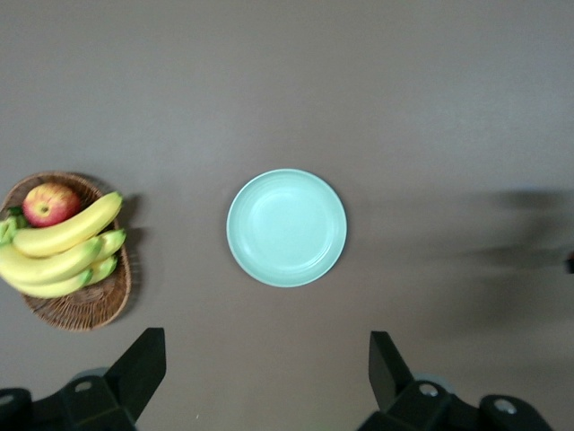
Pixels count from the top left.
**Question:** If a sorter got both items wrong, which would it have put in the 'large' bin: the plate located at (285, 217) or the glossy red-yellow apple located at (50, 202)?
**Answer:** the glossy red-yellow apple

**Question:** Which should you avoid if you want the larger object, the plate located at (285, 217) or the glossy red-yellow apple located at (50, 202)?
**Answer:** the glossy red-yellow apple

